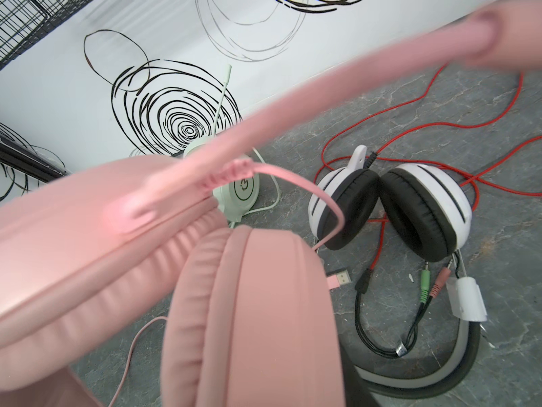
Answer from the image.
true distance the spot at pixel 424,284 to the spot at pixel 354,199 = 12.2 centimetres
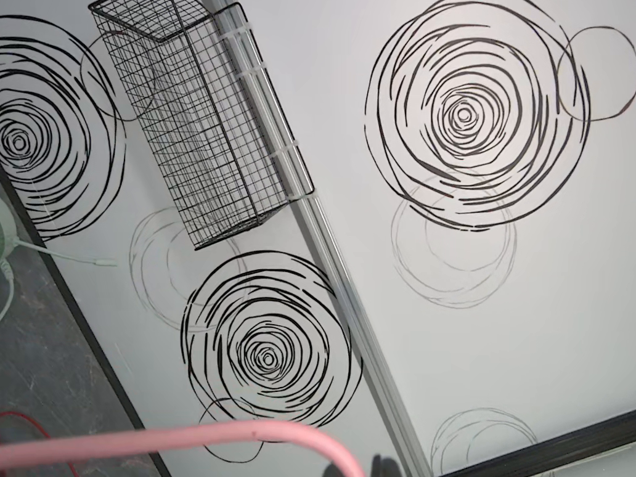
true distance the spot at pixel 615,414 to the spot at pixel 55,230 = 97.1 centimetres
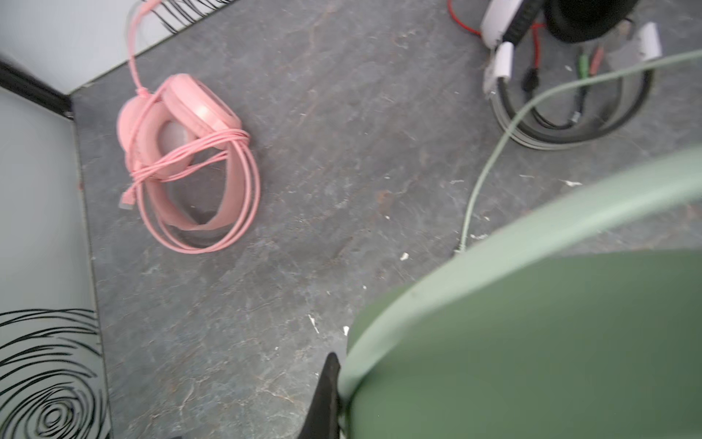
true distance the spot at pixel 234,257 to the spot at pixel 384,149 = 26.4 centimetres
